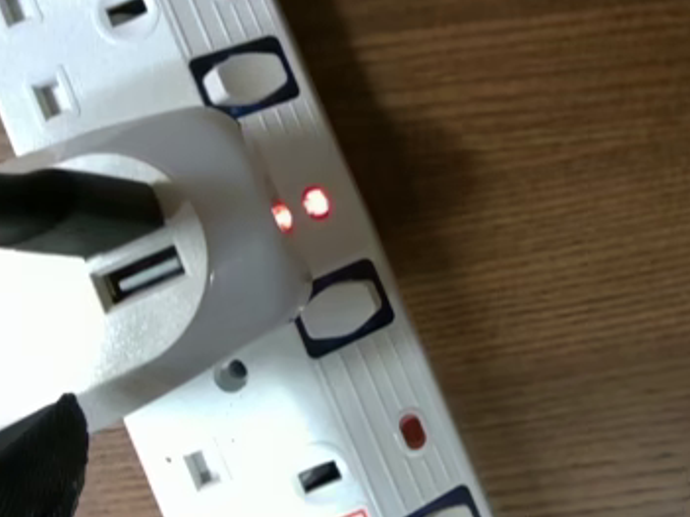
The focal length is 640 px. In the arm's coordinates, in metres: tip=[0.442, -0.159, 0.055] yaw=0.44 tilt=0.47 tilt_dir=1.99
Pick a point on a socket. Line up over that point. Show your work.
Socket: pixel (362, 366)
Spot straight below the gripper: (391, 371)
Error right in the picture: about -0.006 m
Error up in the picture: about 0.001 m
Picture right, in the arm's axes = (cos(yaw), sin(yaw)) = (cos(0.44), sin(0.44)) = (0.905, 0.426)
Picture up, in the arm's axes = (-sin(yaw), cos(yaw)) = (-0.426, 0.905)
Move = error right * picture right + error up * picture up = -0.006 * (0.905, 0.426) + 0.001 * (-0.426, 0.905) = (-0.006, -0.002) m
Target = tip + move = (0.442, -0.159) + (-0.006, -0.002) = (0.436, -0.161) m
Length of the move = sqrt((-0.006)^2 + (-0.002)^2) = 0.006 m
Already lined up (within 0.02 m)? 0.006 < 0.02, so yes
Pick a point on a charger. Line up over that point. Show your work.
Charger: pixel (67, 274)
Spot straight below the gripper: (391, 371)
Error right in the picture: about -0.053 m
Error up in the picture: about 0.023 m
Picture right, in the arm's axes = (cos(yaw), sin(yaw)) = (cos(0.44), sin(0.44)) = (0.905, 0.426)
Picture up, in the arm's axes = (-sin(yaw), cos(yaw)) = (-0.426, 0.905)
Move = error right * picture right + error up * picture up = -0.053 * (0.905, 0.426) + 0.023 * (-0.426, 0.905) = (-0.058, -0.002) m
Target = tip + move = (0.442, -0.159) + (-0.058, -0.002) = (0.384, -0.161) m
Length of the move = sqrt((-0.058)^2 + (-0.002)^2) = 0.058 m
Already lined up (within 0.02 m)? 0.058 >= 0.02, so no
